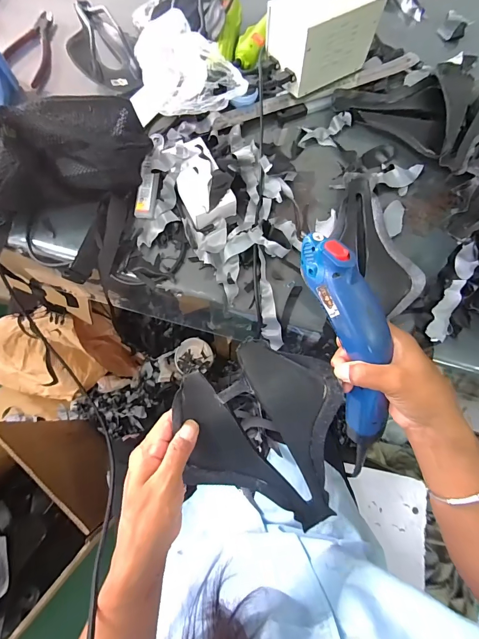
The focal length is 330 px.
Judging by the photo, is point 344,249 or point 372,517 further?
point 372,517

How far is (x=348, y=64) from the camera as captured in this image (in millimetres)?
538

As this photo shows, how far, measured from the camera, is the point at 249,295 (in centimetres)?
44.3

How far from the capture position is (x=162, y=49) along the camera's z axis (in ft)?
1.516

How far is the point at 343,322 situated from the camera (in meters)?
0.282

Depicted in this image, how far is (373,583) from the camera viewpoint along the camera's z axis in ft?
0.981

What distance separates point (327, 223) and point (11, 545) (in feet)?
3.026

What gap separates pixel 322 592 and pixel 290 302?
0.319 meters

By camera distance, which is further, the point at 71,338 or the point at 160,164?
the point at 71,338

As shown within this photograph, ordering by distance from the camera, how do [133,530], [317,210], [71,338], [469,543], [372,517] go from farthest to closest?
[71,338]
[372,517]
[317,210]
[469,543]
[133,530]

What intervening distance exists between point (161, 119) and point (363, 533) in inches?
26.68

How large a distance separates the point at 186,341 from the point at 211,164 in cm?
65.2

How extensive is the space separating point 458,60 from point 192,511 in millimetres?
882

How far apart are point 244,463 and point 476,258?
16.89 inches

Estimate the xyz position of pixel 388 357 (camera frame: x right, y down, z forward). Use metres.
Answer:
(0.132, 0.033, 0.290)

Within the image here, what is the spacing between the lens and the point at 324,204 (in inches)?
19.36

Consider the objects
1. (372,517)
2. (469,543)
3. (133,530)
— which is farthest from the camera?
(372,517)

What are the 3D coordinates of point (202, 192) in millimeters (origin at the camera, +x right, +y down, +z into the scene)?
(-52, -177, 458)

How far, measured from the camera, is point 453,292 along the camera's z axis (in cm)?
44.9

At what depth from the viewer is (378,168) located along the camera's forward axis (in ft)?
1.678

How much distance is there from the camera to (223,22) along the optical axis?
52.0cm

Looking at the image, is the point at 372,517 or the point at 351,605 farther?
the point at 372,517

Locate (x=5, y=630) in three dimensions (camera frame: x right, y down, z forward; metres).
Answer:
(-0.441, 0.587, 0.618)
